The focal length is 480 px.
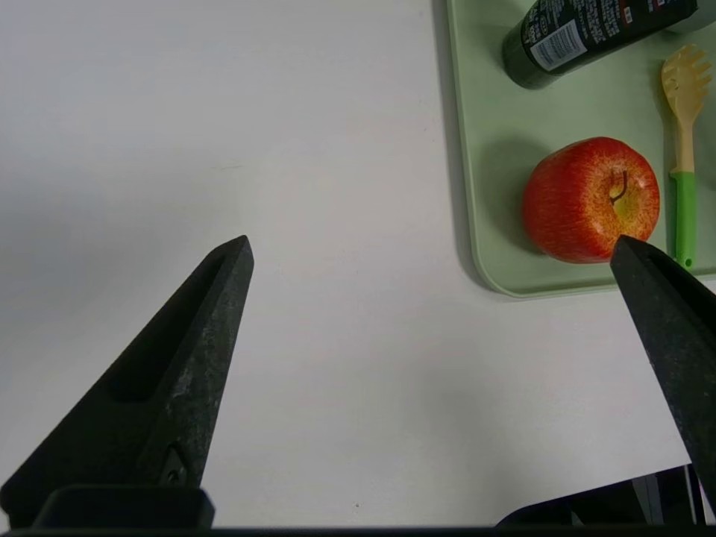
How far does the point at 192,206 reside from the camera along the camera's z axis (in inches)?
11.33

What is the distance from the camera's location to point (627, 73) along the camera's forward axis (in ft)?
1.19

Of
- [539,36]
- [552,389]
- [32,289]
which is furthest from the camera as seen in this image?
[552,389]

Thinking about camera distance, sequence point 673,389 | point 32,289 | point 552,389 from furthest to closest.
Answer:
point 552,389 → point 32,289 → point 673,389

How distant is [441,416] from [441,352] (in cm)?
4.2

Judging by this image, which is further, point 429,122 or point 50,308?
point 429,122

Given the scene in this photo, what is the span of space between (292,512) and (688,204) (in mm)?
356

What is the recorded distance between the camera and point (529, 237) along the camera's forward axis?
333 millimetres

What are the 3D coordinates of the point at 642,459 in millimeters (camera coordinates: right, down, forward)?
(214, 143, 347)

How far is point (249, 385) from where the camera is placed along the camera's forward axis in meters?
0.29

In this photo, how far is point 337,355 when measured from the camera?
0.988 feet

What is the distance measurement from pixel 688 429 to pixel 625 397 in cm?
30.0

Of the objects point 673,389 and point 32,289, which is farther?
point 32,289

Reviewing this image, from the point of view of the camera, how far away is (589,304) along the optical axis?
1.128 feet

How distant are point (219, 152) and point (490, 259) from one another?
0.19 meters

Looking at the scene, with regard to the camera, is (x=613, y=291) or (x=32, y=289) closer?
(x=32, y=289)

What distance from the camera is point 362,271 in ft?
1.01

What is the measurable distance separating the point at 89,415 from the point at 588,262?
0.29 metres

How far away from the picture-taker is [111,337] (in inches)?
10.79

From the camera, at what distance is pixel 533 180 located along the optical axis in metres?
0.30

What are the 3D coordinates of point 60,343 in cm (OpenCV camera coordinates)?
(-16.0, 4.0, 26.8)

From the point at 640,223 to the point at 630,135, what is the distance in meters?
0.12

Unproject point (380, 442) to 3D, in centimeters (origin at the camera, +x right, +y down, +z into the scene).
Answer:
(1.5, 11.0, 30.4)
